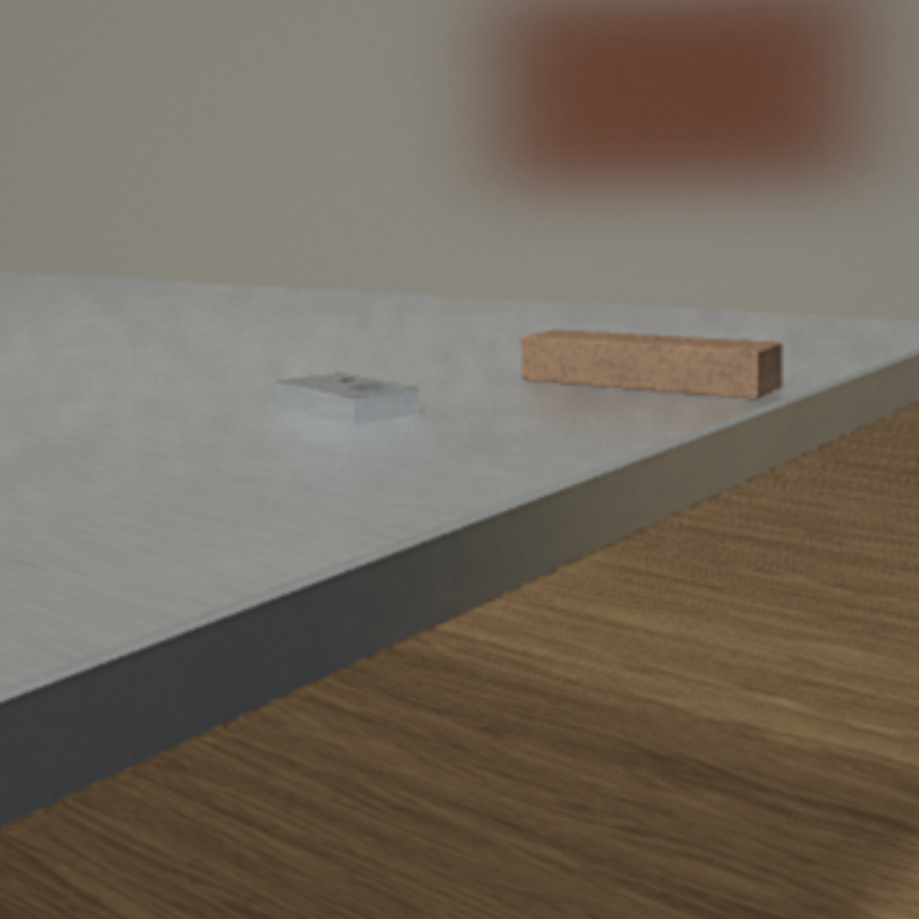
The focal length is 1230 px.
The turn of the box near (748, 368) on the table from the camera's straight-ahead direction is 55°.
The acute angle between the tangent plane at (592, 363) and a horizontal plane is 90°.
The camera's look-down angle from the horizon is 13°.
